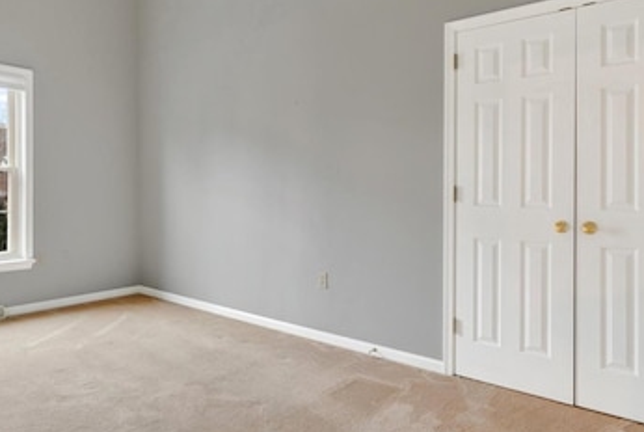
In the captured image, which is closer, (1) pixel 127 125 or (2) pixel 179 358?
(2) pixel 179 358

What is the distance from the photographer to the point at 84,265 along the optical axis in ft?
17.4

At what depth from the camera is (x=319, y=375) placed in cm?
354

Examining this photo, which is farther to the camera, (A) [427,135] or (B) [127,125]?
(B) [127,125]

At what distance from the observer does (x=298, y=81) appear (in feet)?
13.9

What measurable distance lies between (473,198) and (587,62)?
962mm

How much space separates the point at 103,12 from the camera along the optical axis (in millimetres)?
5264

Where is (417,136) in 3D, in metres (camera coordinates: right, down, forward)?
(0.61, -0.53, 3.64)

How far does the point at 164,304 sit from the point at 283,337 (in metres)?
1.60

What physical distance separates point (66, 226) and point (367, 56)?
130 inches

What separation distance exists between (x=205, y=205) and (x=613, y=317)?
334 centimetres

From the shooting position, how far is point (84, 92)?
205 inches

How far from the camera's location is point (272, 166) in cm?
448

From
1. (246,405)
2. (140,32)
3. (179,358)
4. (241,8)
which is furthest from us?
(140,32)

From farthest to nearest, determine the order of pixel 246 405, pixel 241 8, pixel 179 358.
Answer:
pixel 241 8 → pixel 179 358 → pixel 246 405

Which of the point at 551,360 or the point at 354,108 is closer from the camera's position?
the point at 551,360

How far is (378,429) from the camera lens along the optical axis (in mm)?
2824

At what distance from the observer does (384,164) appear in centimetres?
380

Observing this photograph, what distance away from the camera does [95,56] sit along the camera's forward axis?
525 centimetres

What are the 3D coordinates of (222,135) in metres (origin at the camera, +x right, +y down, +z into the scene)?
(-0.90, -0.73, 4.83)

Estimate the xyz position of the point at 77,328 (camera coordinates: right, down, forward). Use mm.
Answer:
(-2030, 922, 4459)

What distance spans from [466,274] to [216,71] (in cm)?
281

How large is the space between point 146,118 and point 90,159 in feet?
2.31
